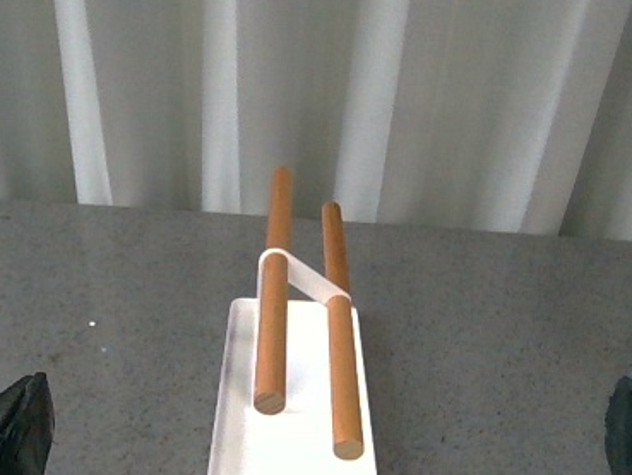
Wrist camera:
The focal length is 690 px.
pixel x=360, y=474 vs pixel x=206, y=189 nearer - Pixel x=360, y=474
pixel x=463, y=213 distance to camera - 79.1 centimeters
viewer distance to pixel x=547, y=204 - 75.2 centimeters
distant one of pixel x=545, y=237, pixel x=415, y=342 - Pixel x=545, y=237
pixel x=286, y=444 observed depth - 45.6 centimeters
